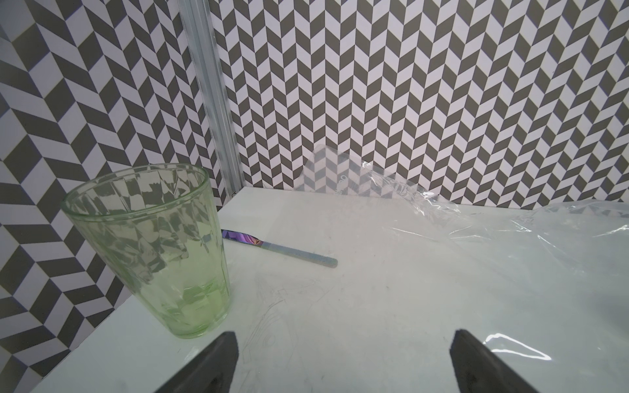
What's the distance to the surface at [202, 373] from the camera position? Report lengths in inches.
about 2.7 inches
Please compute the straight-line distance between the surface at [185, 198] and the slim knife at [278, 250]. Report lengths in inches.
about 6.8 inches
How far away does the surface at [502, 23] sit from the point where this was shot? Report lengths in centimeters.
about 32.0 centimeters
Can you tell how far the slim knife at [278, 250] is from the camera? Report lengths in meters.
about 0.307 meters
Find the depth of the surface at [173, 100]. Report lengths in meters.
about 0.346 meters
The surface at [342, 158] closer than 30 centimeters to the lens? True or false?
false
